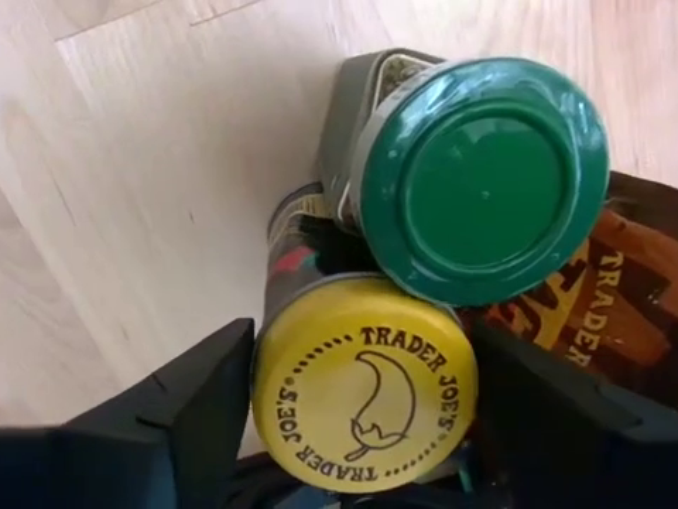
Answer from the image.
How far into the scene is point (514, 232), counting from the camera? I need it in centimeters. 8.3 centimetres
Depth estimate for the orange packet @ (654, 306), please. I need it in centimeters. 9.1 centimetres
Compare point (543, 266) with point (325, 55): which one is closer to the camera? Point (543, 266)
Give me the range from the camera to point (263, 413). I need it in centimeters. 9.0 centimetres
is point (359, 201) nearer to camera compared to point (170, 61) Yes
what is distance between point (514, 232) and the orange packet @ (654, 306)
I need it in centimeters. 3.4 centimetres
